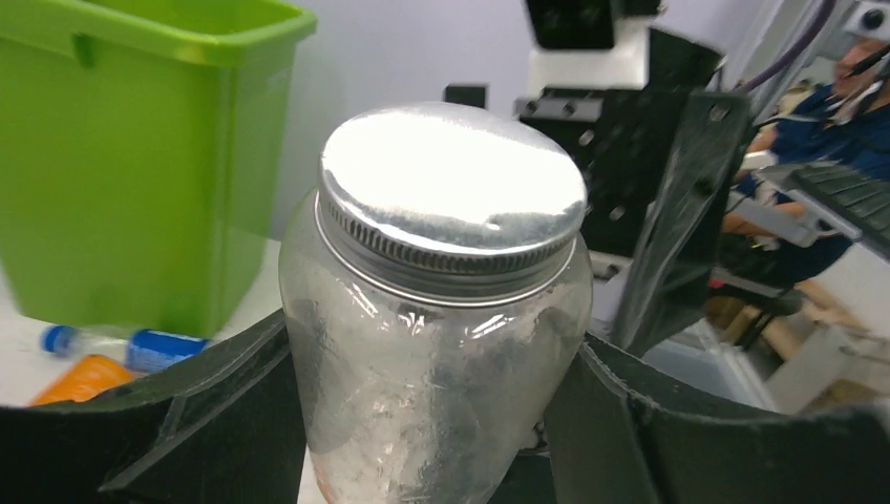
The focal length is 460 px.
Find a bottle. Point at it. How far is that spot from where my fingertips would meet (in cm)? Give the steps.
Where the fingertips would meet: at (426, 309), depth ≈ 14.9 cm
Bottle: at (437, 277), depth ≈ 7.5 cm
Forward = object depth - fingertip depth = 7.5 - 14.9 = -7.4 cm
Right of the fingertips ≈ 0.4 cm
Down from the fingertips ≈ -1.4 cm
Total distance = √(forward² + right² + down²) = √((-7.4)² + 0.4² + (-1.4)²) = 7.5 cm
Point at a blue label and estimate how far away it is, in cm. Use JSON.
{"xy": [155, 351], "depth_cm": 48.3}
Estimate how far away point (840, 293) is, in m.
2.191
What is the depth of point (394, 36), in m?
0.681
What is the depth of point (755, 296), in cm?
137.7
